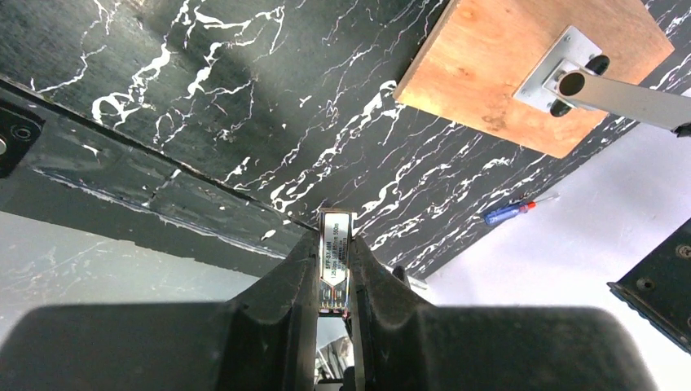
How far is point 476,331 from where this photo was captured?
0.106 ft

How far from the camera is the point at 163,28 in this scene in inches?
10.55

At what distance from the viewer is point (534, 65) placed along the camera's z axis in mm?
441

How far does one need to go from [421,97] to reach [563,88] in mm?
173

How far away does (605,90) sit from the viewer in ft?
1.244

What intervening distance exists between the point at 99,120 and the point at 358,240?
28.0cm

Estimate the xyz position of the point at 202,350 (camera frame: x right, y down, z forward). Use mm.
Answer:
(-12, 14, 31)

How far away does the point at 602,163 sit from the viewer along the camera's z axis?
744mm

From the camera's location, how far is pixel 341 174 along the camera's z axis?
467 millimetres

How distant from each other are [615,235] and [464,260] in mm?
297

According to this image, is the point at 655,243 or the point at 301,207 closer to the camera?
the point at 301,207

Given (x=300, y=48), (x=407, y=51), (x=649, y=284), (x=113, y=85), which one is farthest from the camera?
(x=407, y=51)

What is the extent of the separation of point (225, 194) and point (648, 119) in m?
0.452

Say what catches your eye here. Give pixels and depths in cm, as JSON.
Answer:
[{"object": "plug", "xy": [335, 252], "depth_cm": 14.0}]

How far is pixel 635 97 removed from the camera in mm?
355

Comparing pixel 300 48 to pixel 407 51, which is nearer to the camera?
pixel 300 48

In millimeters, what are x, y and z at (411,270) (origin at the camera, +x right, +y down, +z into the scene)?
(161, 159, 779)

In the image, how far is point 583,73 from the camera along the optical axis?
398 mm
